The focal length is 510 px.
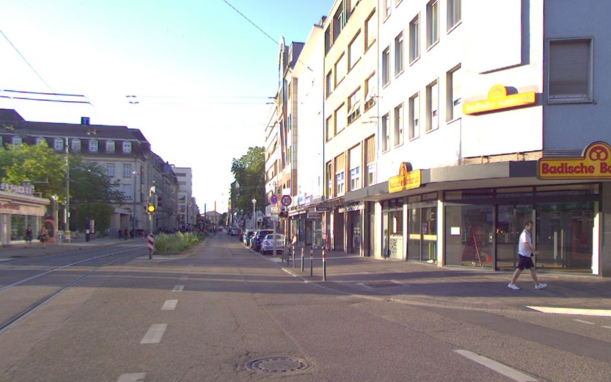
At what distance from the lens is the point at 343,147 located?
32.9 meters

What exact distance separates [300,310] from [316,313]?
0.40 metres

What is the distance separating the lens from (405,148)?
21683mm

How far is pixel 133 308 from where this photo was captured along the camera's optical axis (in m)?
9.77

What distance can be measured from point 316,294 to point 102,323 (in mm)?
5240

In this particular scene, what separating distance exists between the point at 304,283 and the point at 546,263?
9363mm

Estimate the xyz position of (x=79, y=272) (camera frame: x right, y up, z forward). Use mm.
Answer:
(-7529, -2661, 17624)

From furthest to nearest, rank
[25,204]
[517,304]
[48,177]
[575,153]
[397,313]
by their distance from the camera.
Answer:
1. [48,177]
2. [25,204]
3. [575,153]
4. [517,304]
5. [397,313]

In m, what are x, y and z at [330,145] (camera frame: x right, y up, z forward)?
(1.86, 3.12, 36.86)

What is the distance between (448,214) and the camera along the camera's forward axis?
17534mm

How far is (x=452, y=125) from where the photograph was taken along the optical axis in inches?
677

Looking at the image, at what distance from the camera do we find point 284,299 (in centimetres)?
1092

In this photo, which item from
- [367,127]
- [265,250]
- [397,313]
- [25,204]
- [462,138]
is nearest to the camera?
[397,313]

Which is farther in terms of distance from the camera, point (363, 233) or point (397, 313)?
point (363, 233)

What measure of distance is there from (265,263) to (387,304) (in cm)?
1303

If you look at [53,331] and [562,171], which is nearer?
[53,331]

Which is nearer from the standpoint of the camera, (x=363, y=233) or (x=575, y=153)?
(x=575, y=153)

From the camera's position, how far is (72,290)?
12655mm

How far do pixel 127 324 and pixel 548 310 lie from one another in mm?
7611

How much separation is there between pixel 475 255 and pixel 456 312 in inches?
368

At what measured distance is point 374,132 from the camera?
87.8 feet

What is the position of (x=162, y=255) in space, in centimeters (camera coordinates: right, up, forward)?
(-750, -332, 2741)

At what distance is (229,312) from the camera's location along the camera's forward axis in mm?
9288
